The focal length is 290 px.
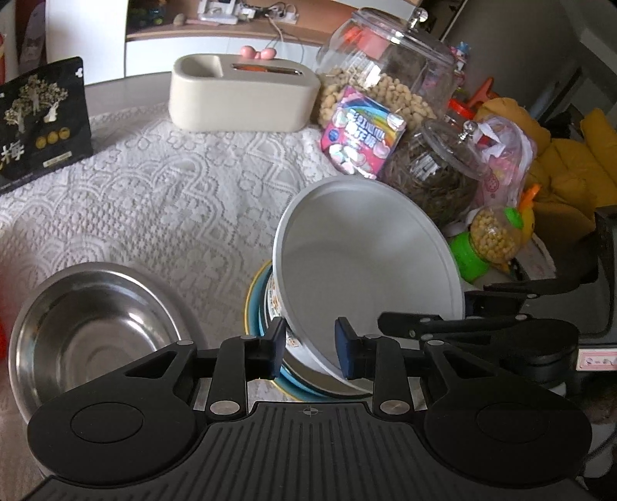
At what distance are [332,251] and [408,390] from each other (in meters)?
0.141

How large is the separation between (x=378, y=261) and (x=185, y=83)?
357 millimetres

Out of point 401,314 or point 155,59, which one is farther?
point 155,59

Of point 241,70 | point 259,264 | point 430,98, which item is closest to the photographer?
point 259,264

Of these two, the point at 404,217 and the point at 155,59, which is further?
the point at 155,59

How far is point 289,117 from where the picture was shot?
17.62 inches

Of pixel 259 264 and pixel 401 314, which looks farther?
pixel 259 264

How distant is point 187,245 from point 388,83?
41.9 centimetres

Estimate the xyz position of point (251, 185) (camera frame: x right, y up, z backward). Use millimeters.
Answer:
(-81, 95, -389)

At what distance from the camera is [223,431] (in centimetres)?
5.1

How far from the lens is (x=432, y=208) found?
1.305ft

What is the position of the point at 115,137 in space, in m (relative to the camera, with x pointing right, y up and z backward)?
(-0.311, 0.188, -0.358)

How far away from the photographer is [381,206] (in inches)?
7.95

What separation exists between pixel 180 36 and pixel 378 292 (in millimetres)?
1627

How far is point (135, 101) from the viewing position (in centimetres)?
103.7

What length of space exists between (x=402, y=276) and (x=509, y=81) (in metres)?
4.138

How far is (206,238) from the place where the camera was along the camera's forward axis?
323 millimetres

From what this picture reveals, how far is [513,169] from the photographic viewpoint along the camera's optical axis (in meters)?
0.363

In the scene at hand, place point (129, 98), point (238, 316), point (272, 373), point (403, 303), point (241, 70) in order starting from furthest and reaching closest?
point (129, 98) > point (241, 70) > point (238, 316) > point (403, 303) > point (272, 373)

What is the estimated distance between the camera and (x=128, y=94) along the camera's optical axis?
1.050m

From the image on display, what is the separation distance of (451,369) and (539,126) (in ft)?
5.518

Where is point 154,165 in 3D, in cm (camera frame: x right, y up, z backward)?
(-22.1, 12.7, -35.4)

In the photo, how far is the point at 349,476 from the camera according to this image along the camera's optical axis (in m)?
0.041
